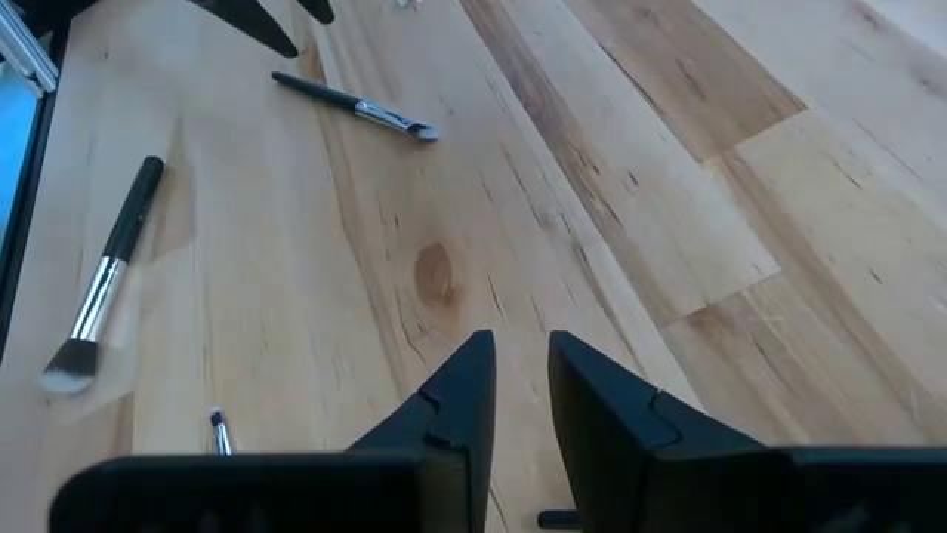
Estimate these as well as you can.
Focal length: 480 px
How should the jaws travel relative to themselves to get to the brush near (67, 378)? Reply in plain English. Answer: 20.9cm left, 7.4cm down and 9.7cm forward to reach the brush near (67, 378).
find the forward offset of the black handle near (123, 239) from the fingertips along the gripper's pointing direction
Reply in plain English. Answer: Around 15.6cm forward.
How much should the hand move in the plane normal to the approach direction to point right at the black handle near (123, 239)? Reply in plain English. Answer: The sideways and vertical offset from the gripper's axis to the black handle near (123, 239) is 21.1cm left and 2.3cm down.
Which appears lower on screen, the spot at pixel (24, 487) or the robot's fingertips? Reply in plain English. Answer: The spot at pixel (24, 487) is lower in the photo.
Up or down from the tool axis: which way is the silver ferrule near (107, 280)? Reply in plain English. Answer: To aim directly at the silver ferrule near (107, 280), the end effector must shift, in its own frame, down.
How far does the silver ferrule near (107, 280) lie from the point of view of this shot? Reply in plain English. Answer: Somewhere near 25.4cm.
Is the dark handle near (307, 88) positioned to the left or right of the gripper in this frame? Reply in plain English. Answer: My answer: left.
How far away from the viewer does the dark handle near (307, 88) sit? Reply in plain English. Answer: Roughly 27.3cm from the viewpoint.
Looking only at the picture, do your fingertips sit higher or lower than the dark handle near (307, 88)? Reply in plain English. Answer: In the picture, the fingertips appear lower than the dark handle near (307, 88).
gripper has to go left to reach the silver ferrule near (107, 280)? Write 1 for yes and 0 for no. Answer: 1
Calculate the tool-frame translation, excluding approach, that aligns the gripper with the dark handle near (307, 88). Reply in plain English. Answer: To center the dark handle near (307, 88) on the tool axis, the gripper moves 11.2cm left and 5.5cm up.
